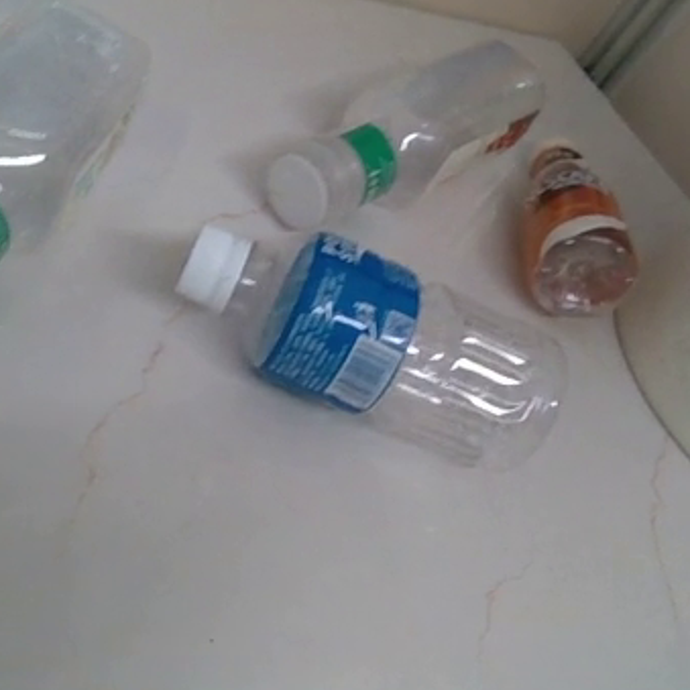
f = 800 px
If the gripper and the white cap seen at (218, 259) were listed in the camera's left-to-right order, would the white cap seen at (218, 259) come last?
No
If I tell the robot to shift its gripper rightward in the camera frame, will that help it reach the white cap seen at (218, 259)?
No
